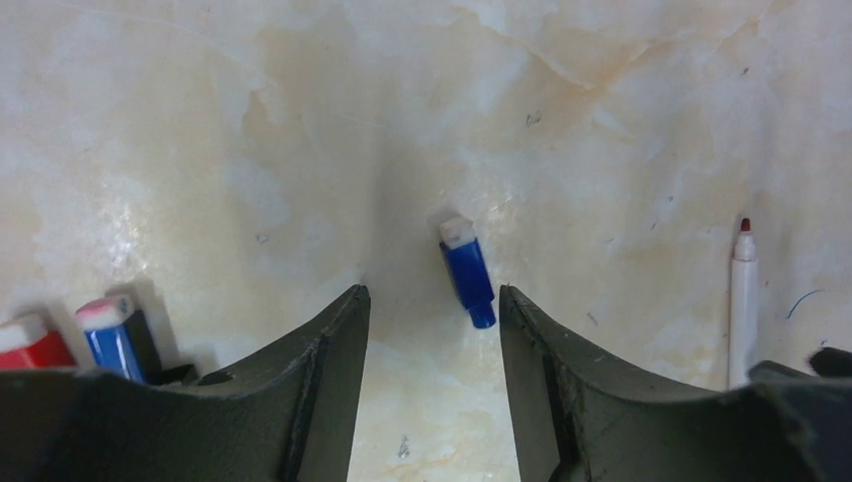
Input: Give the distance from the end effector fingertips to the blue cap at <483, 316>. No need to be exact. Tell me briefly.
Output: My estimate: 20 mm.
